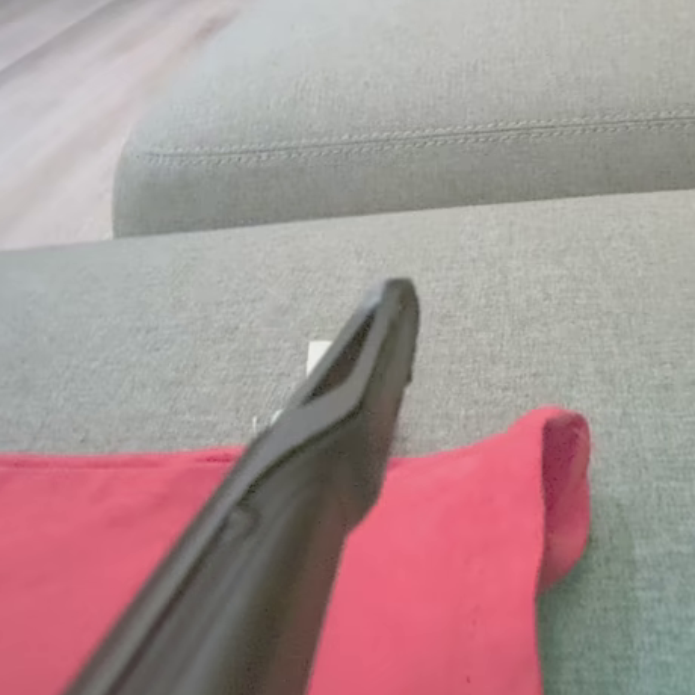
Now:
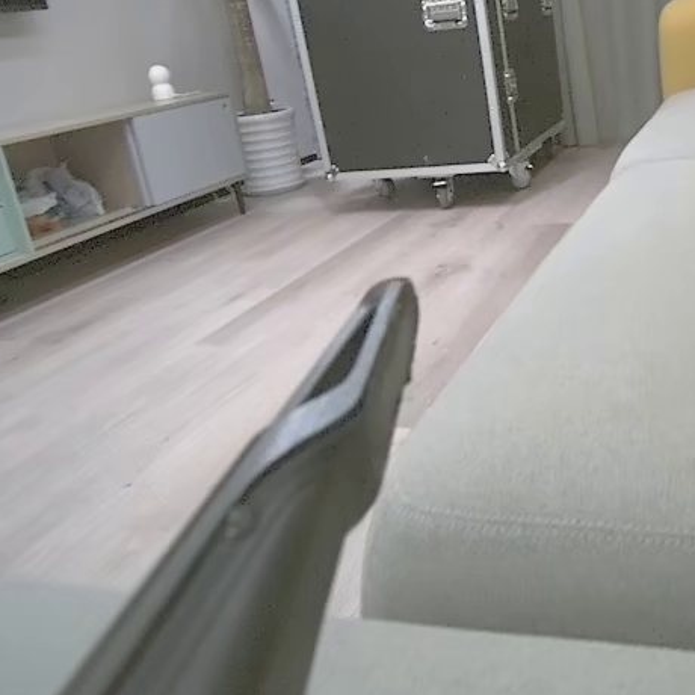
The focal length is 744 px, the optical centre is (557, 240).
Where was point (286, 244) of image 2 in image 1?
[17, 15]
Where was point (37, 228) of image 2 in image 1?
out of view
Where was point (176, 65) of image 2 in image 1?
out of view
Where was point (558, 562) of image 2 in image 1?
[332, 181]
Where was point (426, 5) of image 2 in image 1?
out of view
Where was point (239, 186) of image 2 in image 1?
out of view
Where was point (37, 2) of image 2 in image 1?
out of view
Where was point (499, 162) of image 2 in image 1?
out of view
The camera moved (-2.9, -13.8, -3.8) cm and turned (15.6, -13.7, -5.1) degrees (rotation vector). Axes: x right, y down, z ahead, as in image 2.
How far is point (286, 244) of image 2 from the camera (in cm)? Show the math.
In image 1: (17, 15)
Lens distortion: too large to triangulate
Depth by eye ≈ 250.0 cm
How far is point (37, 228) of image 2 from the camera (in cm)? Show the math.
In image 1: out of view, so can't triangulate
Depth by eye ≈ 226.8 cm
